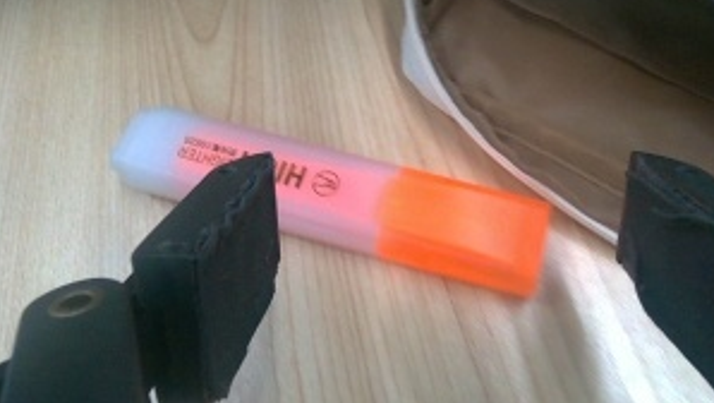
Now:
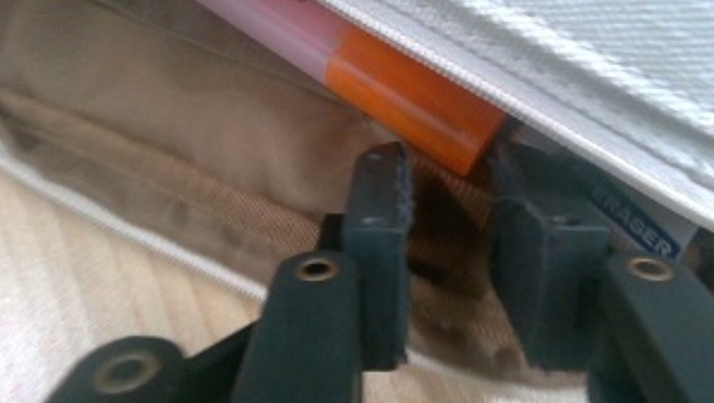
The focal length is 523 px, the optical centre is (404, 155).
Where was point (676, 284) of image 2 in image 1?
on the gripper
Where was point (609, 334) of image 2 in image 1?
on the gripper
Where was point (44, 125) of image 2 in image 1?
[513, 125]
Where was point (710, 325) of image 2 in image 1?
on the gripper
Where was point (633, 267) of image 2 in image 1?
on the gripper
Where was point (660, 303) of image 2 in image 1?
on the gripper
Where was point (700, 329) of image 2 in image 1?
on the gripper
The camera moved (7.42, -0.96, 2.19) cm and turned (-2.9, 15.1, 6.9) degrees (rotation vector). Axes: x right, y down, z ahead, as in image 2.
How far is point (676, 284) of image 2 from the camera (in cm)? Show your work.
Same point in image 1: it moves with the camera, so can't triangulate
Depth ~ 6.5 cm
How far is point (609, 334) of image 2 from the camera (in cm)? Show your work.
Same point in image 1: it moves with the camera, so can't triangulate
Depth ~ 6.8 cm
